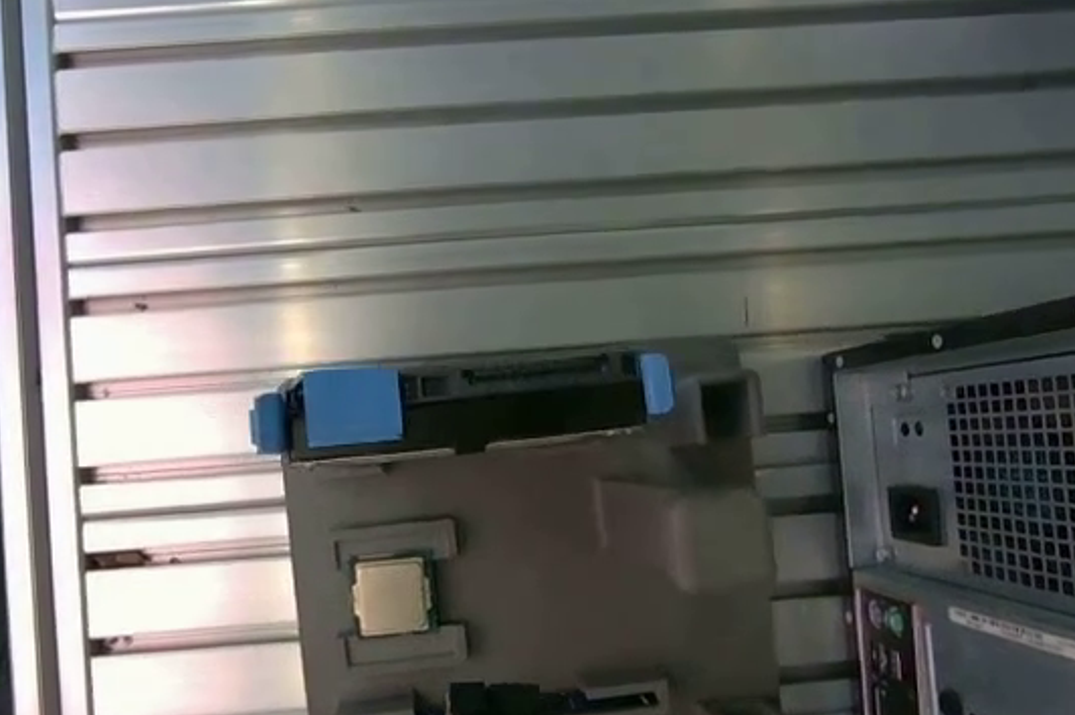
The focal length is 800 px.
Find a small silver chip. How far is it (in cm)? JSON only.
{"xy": [391, 588], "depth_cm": 35.4}
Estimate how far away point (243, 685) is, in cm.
37.1
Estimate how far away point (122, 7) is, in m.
0.384
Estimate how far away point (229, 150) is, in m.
0.382
